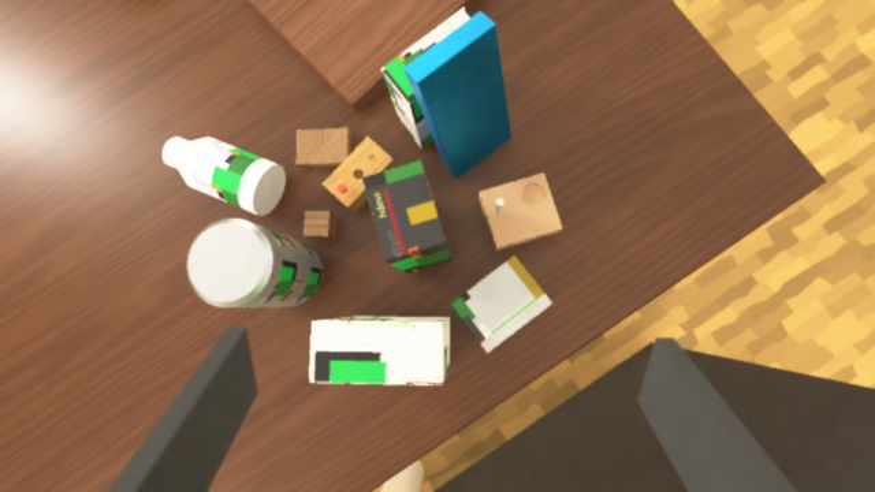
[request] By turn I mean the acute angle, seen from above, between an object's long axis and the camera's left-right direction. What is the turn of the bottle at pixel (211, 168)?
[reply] 23 degrees.
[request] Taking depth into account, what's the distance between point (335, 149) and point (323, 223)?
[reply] 0.079m.
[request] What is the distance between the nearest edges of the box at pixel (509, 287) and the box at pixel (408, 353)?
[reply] 0.009m.
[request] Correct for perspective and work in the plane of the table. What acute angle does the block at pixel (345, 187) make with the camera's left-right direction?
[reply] 48 degrees.
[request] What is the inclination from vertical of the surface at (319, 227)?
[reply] 90 degrees.
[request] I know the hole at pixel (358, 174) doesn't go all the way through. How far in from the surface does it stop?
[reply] 0.008m.
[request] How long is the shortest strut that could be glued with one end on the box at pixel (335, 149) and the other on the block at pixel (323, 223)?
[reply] 0.051m.
